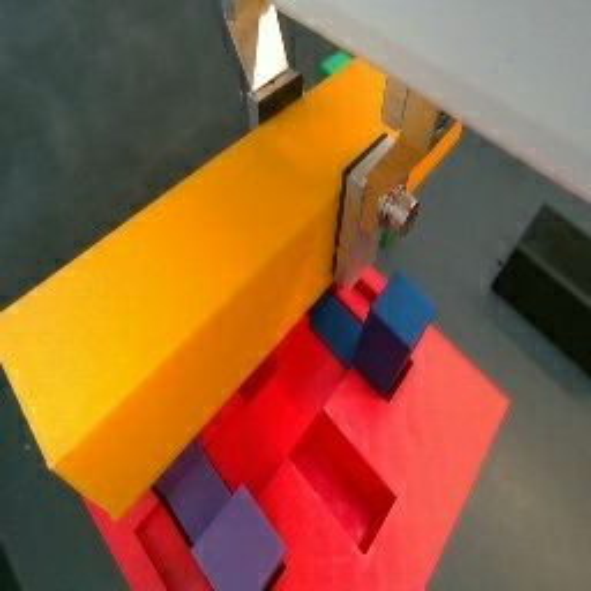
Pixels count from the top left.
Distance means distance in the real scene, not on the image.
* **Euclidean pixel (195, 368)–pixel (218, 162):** 2 inches
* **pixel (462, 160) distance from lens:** 18 inches
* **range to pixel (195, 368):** 4 inches
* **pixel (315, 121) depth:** 5 inches
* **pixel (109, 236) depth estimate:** 4 inches
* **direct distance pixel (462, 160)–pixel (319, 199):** 16 inches
